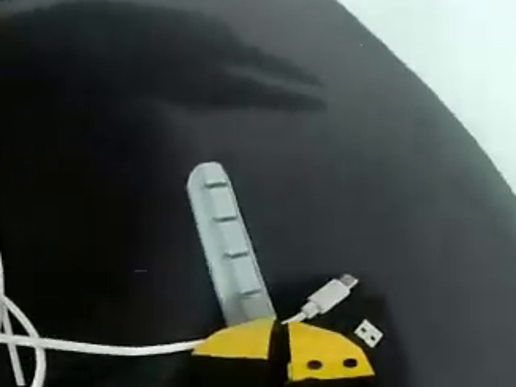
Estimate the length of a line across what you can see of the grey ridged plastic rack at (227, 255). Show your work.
Physical span ≈ 1.9 cm
Opposite edges: (205, 253), (249, 238)
Apparent span = √((249 − 205)² + (253 − 238)²) = 46 px
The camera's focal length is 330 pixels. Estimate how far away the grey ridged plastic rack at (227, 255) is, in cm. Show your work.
Distance = focal length × physical span / apparent span = 330 × 1.9 / 46 = 13.6 cm
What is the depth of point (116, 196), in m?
0.130
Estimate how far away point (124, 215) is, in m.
0.127
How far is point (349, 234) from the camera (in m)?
0.171
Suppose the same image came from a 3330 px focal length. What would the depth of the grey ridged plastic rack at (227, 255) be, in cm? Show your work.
Distance = focal length × physical span / apparent span = 3330 × 1.9 / 46 = 137.5 cm
